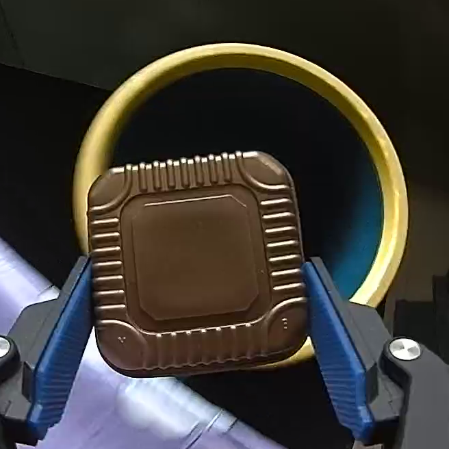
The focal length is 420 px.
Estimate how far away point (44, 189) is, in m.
0.920
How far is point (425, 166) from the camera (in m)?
0.891
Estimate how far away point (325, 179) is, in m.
0.368
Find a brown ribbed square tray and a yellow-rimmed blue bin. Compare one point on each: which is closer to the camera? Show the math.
Brown ribbed square tray: pixel (194, 263), depth: about 10.5 cm
Yellow-rimmed blue bin: pixel (390, 187), depth: about 29.0 cm
Comparison: 10.5 < 29.0
Answer: brown ribbed square tray
